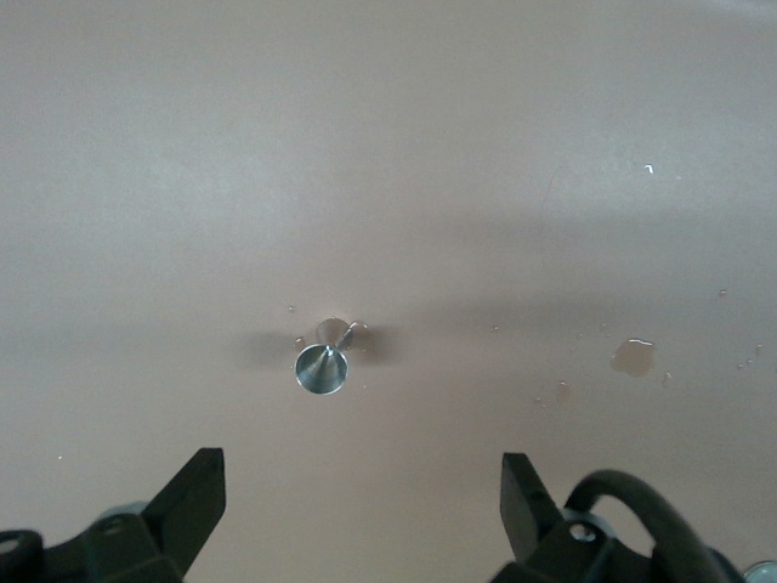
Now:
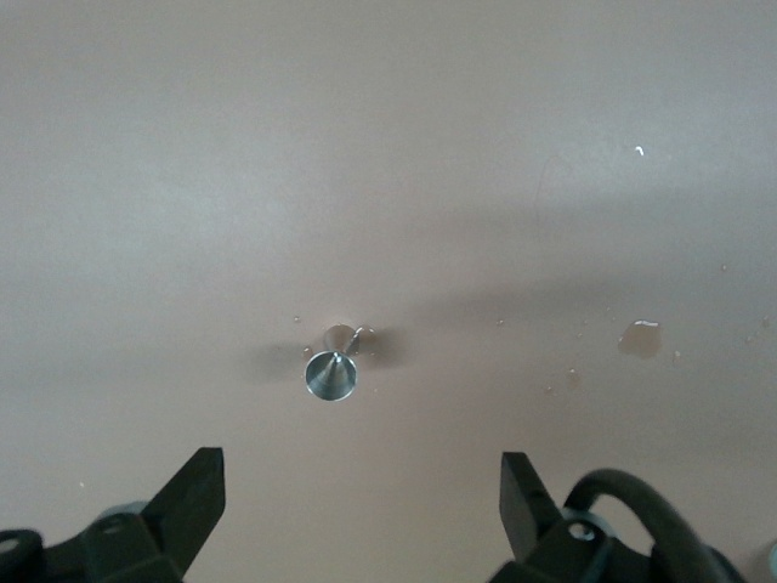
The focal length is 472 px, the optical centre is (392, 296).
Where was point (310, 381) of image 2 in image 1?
[299, 373]
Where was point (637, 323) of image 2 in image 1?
[632, 341]
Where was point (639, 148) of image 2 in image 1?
[648, 166]
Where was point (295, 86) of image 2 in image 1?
[309, 74]
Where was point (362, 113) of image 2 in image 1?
[374, 107]
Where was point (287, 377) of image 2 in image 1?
[276, 366]
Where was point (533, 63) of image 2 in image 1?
[551, 71]
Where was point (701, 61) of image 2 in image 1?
[718, 84]
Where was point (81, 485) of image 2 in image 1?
[60, 458]
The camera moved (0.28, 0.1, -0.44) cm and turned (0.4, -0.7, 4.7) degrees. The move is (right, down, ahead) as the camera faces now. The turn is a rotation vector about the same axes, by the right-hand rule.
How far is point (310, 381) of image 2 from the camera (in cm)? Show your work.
In image 1: (299, 373)
Lens distortion: small
Corrected for the turn = (299, 373) rotated by (-0.4, 0.7, -4.7) degrees = (312, 383)
Shift in x = 312 - 310 = 2 px, too small to triangulate
Depth by eye ~ 43.8 cm
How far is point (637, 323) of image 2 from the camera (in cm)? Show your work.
In image 1: (632, 341)
Lens distortion: small
Corrected for the turn = (632, 341) rotated by (-0.4, 0.7, -4.7) degrees = (642, 324)
Shift in x = 642 - 637 = 5 px, too small to triangulate
Depth by eye ~ 55.2 cm
